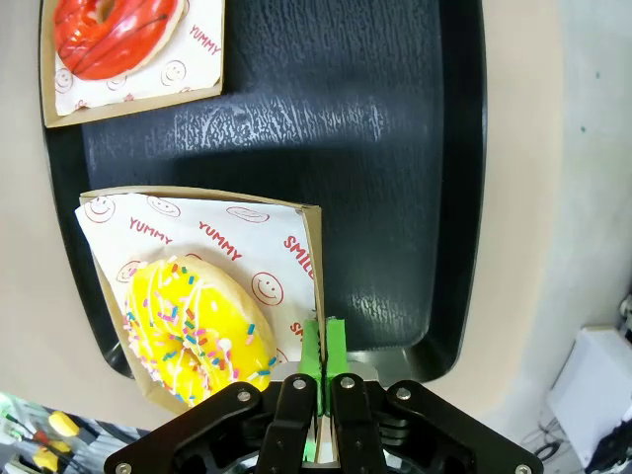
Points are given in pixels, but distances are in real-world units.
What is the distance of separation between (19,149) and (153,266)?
21.0cm

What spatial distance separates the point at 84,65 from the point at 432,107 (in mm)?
217

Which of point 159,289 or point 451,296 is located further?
point 451,296

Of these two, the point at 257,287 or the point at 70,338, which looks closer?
the point at 257,287

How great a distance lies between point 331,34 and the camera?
0.191m

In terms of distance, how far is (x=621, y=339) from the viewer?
122.2 cm

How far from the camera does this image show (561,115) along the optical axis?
0.677ft

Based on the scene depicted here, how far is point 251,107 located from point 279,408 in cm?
17.8

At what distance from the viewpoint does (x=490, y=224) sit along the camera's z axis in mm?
240

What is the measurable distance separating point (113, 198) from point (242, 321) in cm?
8.4

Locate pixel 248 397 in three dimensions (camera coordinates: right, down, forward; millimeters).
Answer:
(-20, 43, 95)

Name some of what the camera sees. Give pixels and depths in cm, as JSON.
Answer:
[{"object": "yellow sprinkled donut", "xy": [197, 330], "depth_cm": 15.0}]

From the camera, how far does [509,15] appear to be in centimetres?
18.3

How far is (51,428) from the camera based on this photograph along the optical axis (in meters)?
0.560

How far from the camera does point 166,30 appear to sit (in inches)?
6.48

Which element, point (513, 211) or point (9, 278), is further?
point (9, 278)

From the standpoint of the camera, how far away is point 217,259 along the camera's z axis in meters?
0.149

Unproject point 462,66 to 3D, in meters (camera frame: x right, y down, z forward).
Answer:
(0.087, -0.108, 0.185)
